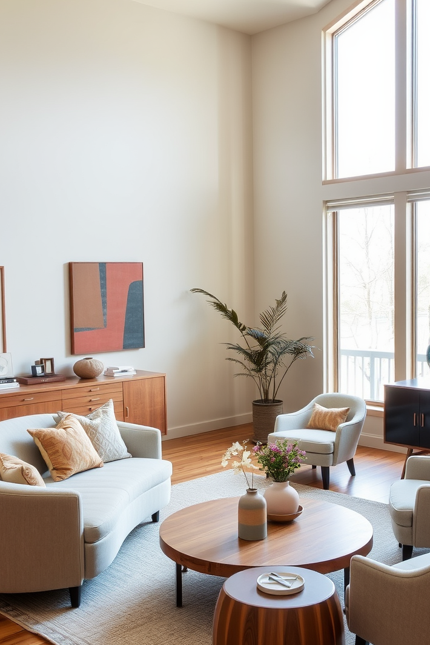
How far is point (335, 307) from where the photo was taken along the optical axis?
296 inches

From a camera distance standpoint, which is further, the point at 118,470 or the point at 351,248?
the point at 351,248

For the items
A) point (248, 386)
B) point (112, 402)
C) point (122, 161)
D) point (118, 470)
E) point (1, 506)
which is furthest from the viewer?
point (248, 386)

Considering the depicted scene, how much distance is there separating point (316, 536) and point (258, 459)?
0.49m

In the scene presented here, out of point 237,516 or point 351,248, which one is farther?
point 351,248

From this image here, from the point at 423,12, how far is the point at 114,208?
3402 mm

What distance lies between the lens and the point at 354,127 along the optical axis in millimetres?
7264

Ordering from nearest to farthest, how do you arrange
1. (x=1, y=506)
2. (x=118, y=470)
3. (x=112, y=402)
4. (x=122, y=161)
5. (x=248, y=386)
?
(x=1, y=506), (x=118, y=470), (x=112, y=402), (x=122, y=161), (x=248, y=386)

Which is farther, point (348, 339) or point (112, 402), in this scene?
point (348, 339)

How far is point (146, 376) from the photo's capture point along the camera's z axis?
21.5 ft

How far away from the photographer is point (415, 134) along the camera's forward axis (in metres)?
6.65

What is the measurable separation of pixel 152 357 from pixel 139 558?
3.24 metres

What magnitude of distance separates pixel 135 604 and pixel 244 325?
469 centimetres

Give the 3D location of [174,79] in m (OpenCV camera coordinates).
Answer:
(-0.42, -2.52, 7.45)

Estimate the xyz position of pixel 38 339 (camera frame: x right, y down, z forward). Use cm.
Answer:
(-159, 16, 641)

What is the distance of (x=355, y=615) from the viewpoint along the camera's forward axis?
2.76 m

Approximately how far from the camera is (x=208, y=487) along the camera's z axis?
18.6ft

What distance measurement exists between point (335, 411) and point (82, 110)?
143 inches

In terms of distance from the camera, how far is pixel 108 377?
6470mm

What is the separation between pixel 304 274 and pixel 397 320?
1.30 meters

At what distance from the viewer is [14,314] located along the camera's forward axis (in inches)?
246

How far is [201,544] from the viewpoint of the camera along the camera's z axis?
350 centimetres

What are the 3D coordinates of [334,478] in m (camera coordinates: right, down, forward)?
(1.02, 1.32, 5.92)
